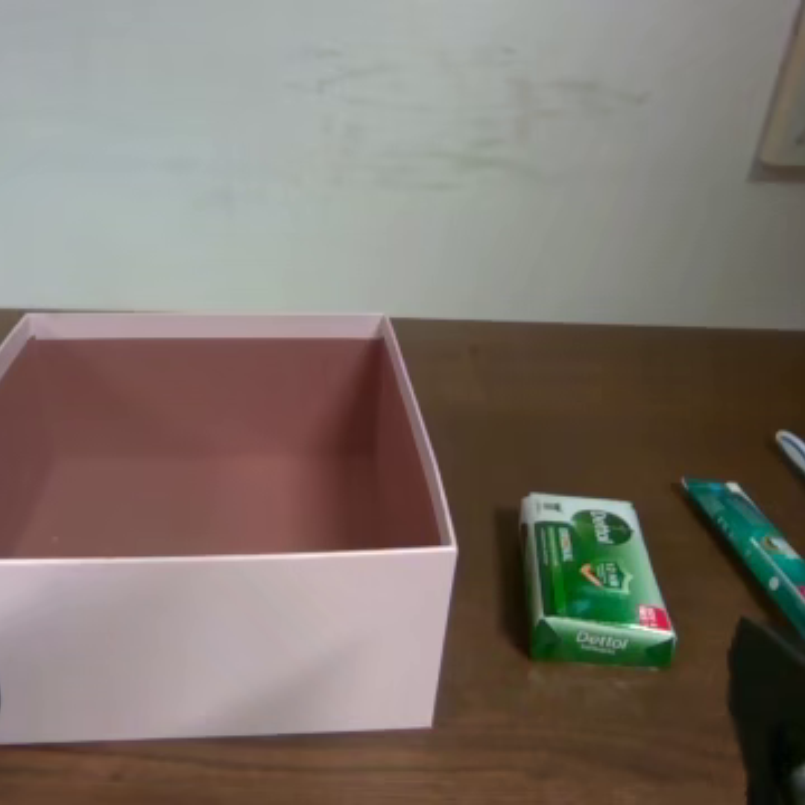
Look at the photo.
[request] By how much, and which way, is the container near [162, 510] off to the side of the gripper? [centimetres] Roughly is fine. Write numbers in words.
[reply] left by ten centimetres
[request] By how much, and which way, is the green packet off to the side of the gripper? [centimetres] Roughly is fine. Write numbers in words.
[reply] right by eleven centimetres
[request] how far ahead along the gripper direction is the container near [162, 510]
[centimetres] Roughly is fine. Write numbers in words.
[reply] twenty-six centimetres
